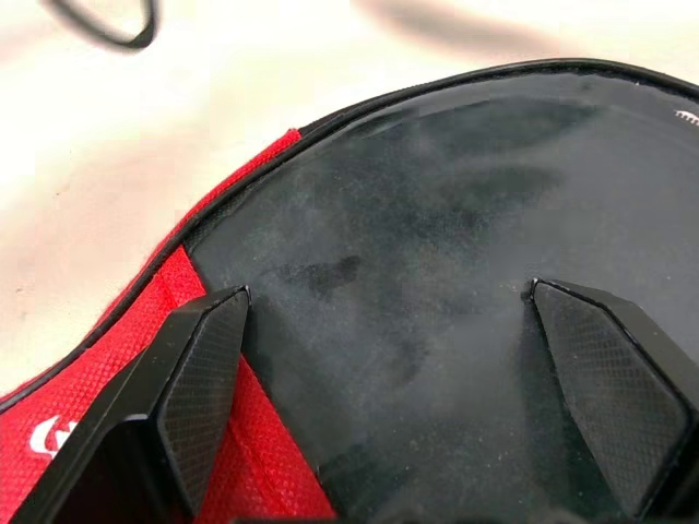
| point (486, 76) depth | 14.2 centimeters |
| shallower of point (351, 413) and point (166, 347) | point (166, 347) |
| camera-to-point (423, 54) distance | 15.8 centimeters |
| point (199, 265) camera range | 10.8 centimeters |
| point (428, 412) depth estimate | 9.2 centimeters |
